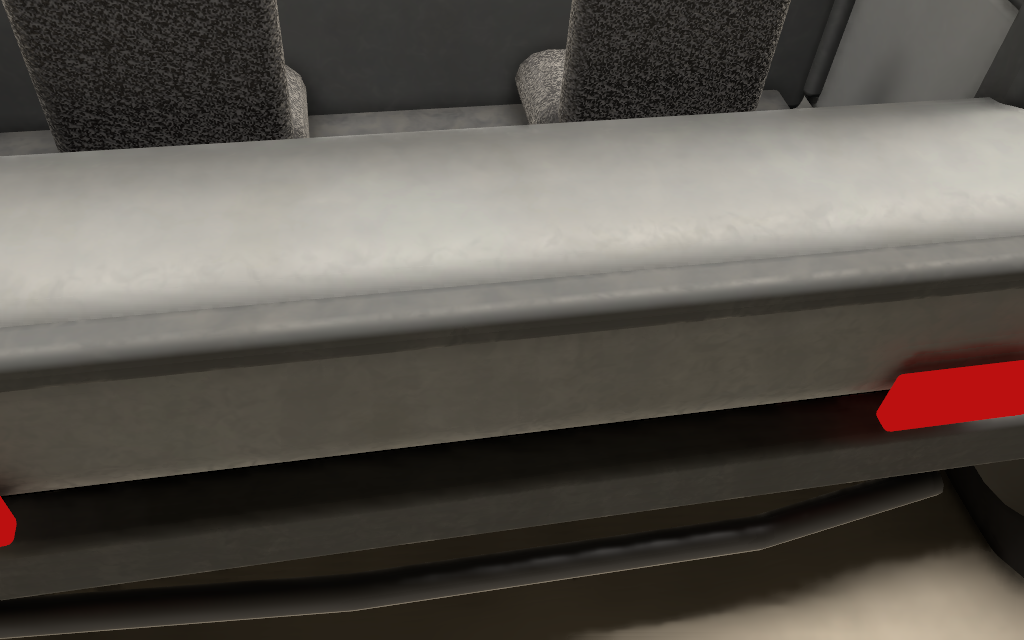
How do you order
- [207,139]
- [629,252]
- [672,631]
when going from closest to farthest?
[629,252]
[207,139]
[672,631]

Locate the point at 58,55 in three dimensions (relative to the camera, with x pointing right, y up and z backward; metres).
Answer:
(-0.634, 0.370, -1.271)

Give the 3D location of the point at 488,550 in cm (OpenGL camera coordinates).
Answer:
(-4.8, -46.6, -183.9)

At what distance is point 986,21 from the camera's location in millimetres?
1422

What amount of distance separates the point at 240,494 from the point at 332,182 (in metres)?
0.48

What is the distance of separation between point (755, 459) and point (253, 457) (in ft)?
2.48

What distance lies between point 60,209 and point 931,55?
1.38 m

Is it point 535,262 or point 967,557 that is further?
point 967,557

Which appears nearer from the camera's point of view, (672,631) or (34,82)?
(34,82)

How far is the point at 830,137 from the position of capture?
126.4 centimetres

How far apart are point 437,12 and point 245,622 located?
1182 mm

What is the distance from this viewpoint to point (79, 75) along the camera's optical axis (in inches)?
51.14

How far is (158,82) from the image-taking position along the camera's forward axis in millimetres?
1330

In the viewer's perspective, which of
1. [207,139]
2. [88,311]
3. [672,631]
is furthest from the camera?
[672,631]

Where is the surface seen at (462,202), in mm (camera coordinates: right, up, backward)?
(-61, 145, -1121)

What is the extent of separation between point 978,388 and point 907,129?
15.11 inches

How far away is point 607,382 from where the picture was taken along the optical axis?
47.39 inches

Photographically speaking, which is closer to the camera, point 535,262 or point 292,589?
point 535,262

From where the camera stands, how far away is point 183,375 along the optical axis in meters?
1.04

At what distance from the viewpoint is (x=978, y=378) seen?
4.277 feet

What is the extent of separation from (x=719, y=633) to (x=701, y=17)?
113.3 centimetres

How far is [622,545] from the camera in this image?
4.998 ft

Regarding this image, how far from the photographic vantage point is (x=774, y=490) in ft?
4.93
